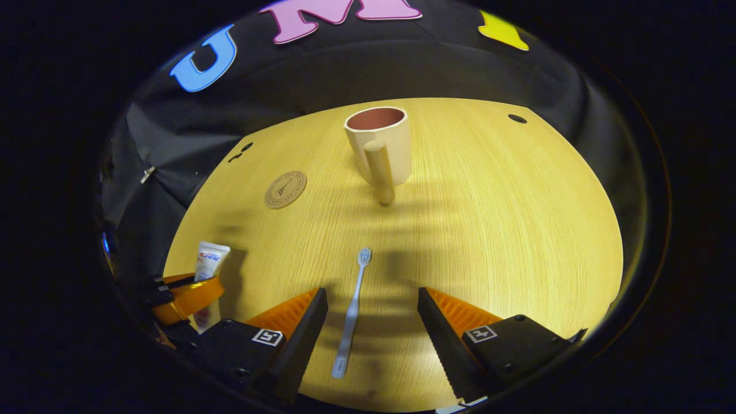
Input: Need to know if the pale blue-grey toothbrush @ (351, 311) is further from the camera than point (338, 270).
Options: Yes | No
Output: No
Input: Need to know if point (456, 205) is further from the camera than the beige cup @ (380, 148).
Options: Yes | No
Output: Yes
Input: Need to know if the coaster @ (285, 189) is further from the camera than point (478, 273).
Options: Yes | No
Output: Yes
Input: Need to know if point (252, 246) is further from the camera than point (428, 252).
Options: No | Yes
Output: Yes
Input: the depth at point (250, 119)?
Options: 104.4 cm | 50.5 cm | 11.8 cm | 24.4 cm
Output: 50.5 cm
Input: From the viewpoint of this shot, is point (244, 152) under 110 cm away?
Options: Yes | No
Output: Yes
Input: Can you measure point (456, 205) to the coaster @ (285, 189)?
Options: 51.9 cm | 28.2 cm
Output: 28.2 cm
Input: Distance between the beige cup @ (380, 148) and the pale blue-grey toothbrush @ (351, 311) please
Options: 18.5 cm | 12.4 cm
Output: 18.5 cm
